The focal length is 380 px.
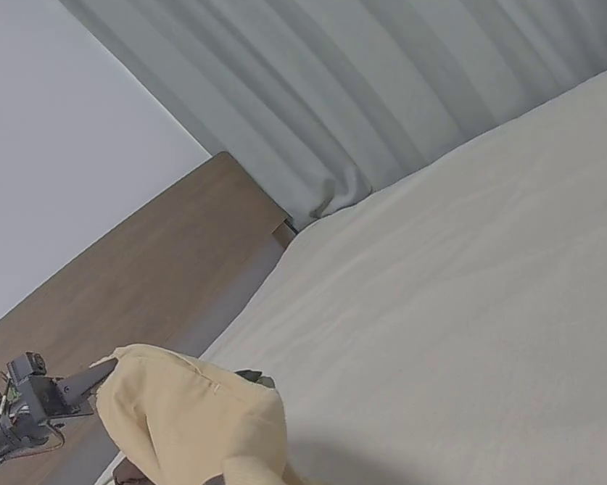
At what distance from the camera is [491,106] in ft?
3.341

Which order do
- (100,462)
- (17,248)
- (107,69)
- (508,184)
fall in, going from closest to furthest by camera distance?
1. (508,184)
2. (100,462)
3. (17,248)
4. (107,69)

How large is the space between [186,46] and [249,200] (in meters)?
0.639

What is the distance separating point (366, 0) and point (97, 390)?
1.155 metres

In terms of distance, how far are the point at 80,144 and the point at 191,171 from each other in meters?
0.454

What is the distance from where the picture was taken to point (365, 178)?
1.362 metres

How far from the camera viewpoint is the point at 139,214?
1.185 meters

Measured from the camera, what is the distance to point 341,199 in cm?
142.6

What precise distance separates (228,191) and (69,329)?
0.789 m

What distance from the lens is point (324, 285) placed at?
90.6cm

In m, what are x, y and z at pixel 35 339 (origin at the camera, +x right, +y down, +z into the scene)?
(-0.724, 0.255, 0.834)

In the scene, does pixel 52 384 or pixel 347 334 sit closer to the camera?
pixel 52 384

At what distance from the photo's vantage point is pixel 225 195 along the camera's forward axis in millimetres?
1436

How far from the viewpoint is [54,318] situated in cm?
89.0

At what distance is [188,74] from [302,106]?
45.9cm

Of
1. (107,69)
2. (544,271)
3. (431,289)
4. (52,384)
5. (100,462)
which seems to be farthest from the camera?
(107,69)

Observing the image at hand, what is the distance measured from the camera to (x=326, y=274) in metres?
0.962

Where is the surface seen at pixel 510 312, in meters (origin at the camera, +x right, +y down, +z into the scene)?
(0.248, 0.077, 0.422)

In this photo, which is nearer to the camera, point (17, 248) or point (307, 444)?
point (307, 444)

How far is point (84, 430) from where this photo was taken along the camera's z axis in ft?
2.717

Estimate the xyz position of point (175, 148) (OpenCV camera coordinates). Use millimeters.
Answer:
(-516, -394, 1478)

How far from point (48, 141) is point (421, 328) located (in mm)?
1316

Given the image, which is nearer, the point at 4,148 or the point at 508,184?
the point at 508,184
